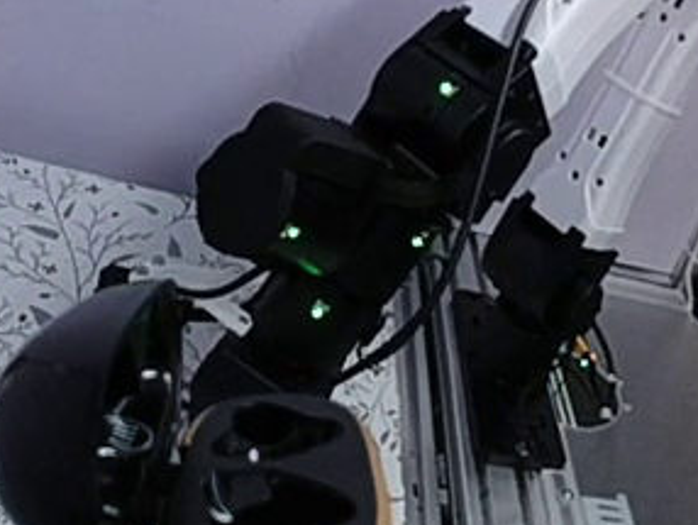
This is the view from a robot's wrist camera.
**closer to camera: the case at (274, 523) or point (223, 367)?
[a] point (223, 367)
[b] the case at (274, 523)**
b

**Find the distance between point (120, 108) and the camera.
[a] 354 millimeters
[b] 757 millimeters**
b

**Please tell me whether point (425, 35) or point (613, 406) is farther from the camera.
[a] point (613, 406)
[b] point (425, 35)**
a

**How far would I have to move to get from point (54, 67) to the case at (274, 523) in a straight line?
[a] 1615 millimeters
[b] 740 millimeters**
b

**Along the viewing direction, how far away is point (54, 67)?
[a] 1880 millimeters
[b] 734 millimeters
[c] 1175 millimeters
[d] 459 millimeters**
b

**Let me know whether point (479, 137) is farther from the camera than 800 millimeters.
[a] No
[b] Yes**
a

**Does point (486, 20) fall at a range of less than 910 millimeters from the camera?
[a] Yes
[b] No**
a

